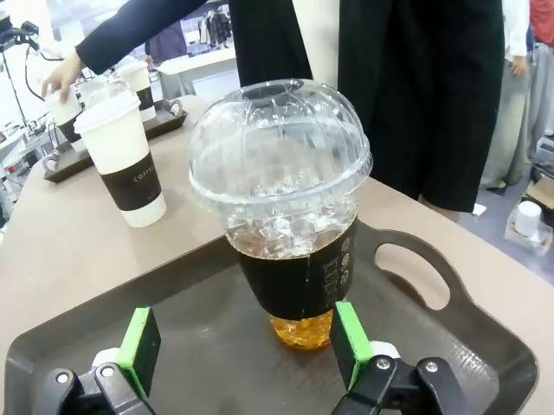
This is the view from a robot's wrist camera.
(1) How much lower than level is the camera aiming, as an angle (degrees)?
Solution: 35
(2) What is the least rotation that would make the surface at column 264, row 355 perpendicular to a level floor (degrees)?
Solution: 90
